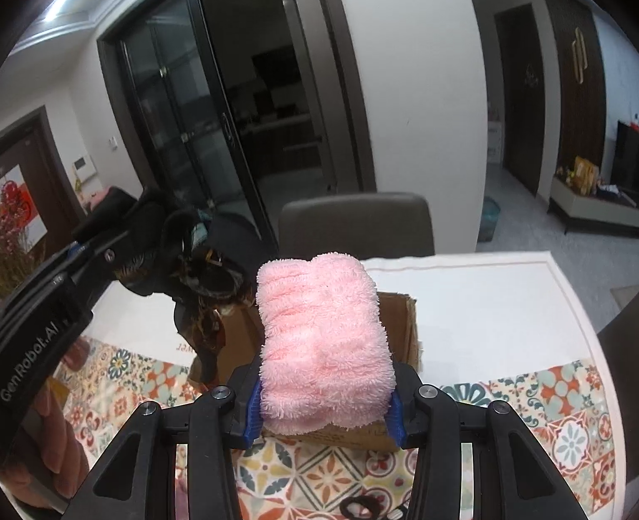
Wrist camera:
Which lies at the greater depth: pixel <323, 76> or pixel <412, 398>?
Pixel <323, 76>.
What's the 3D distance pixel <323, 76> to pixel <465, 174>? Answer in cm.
90.0 cm.
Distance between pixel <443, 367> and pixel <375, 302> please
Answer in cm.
32.0 cm.
